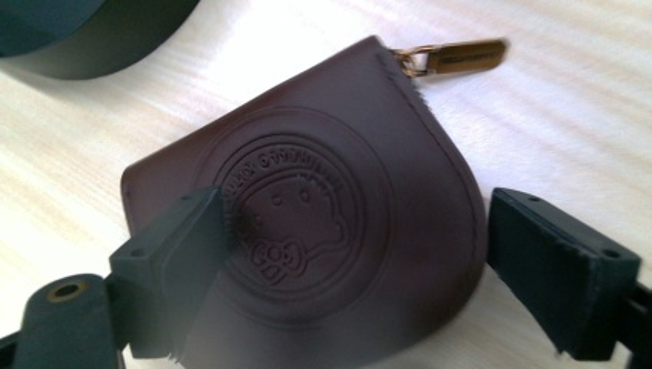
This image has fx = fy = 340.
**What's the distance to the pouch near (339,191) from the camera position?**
Its depth is about 9.5 cm.

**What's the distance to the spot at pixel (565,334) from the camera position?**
Its depth is about 6.6 cm.

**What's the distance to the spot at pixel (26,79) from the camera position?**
Its depth is about 15.4 cm.

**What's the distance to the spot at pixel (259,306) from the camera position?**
Its depth is about 10.0 cm.

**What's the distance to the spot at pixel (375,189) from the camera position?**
Its depth is about 9.2 cm.

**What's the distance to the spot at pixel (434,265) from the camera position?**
Its depth is about 8.9 cm.

